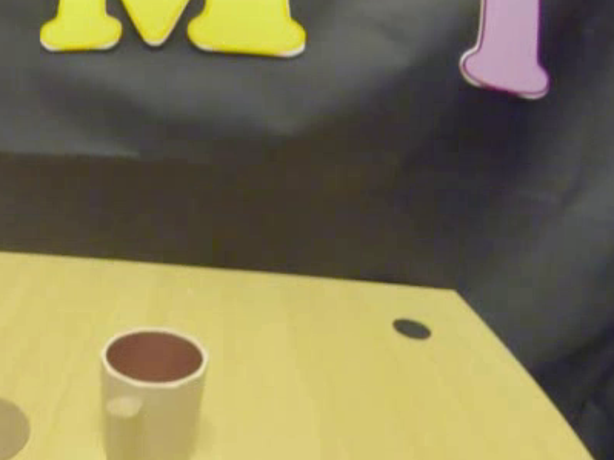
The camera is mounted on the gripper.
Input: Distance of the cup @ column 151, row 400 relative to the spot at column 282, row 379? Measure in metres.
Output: approx. 0.215 m
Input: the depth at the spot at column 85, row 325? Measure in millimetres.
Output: approx. 504 mm
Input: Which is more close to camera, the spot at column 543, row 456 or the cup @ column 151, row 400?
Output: the cup @ column 151, row 400
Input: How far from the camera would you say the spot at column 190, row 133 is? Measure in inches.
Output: approx. 24.3 in
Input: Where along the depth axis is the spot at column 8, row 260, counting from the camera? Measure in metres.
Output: approx. 0.628 m
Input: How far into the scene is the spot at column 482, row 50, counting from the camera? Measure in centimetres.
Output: approx. 60.7 cm
